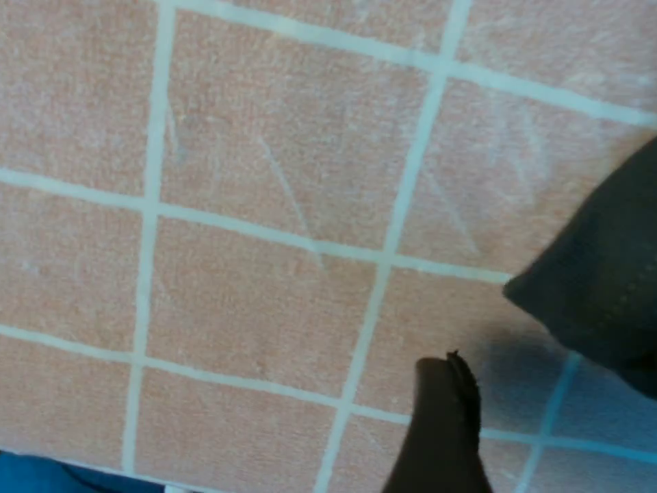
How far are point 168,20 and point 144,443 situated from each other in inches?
3.99

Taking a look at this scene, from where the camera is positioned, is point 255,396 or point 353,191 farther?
point 255,396

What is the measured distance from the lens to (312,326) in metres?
0.135

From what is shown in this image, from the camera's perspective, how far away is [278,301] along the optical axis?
5.23 inches

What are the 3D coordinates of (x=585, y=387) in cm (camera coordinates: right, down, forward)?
(5.8, 3.2, 13.8)

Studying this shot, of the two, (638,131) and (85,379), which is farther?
(85,379)

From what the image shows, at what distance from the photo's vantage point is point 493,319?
5.21 inches

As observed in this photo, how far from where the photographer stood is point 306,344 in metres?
0.137

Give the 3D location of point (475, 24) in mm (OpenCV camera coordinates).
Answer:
(25, -37, 105)

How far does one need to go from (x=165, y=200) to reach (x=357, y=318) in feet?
0.154

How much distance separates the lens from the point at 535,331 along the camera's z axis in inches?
5.21

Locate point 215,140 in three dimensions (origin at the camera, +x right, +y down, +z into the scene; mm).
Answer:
(-21, -20, 117)

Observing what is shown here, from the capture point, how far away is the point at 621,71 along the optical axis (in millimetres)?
106

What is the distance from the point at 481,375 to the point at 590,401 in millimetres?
26

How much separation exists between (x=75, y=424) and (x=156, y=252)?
0.184ft

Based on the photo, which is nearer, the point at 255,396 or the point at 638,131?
the point at 638,131

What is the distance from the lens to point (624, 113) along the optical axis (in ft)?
0.359

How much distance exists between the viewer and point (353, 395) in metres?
0.144

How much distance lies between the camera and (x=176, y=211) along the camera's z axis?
0.124m

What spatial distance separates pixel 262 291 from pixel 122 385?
44 millimetres

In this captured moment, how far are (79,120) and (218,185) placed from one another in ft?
0.090
